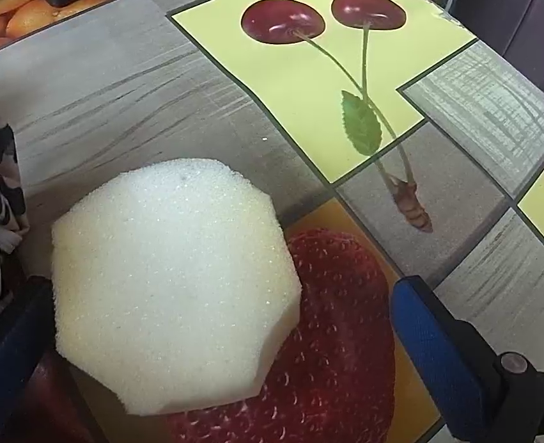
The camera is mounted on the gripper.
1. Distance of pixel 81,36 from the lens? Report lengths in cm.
15.8 cm
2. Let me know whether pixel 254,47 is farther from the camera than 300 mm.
Nope
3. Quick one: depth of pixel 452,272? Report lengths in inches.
4.6 in
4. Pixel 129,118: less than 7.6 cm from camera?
Nope
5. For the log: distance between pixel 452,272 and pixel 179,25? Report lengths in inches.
6.0 in
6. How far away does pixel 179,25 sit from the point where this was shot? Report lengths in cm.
16.2 cm
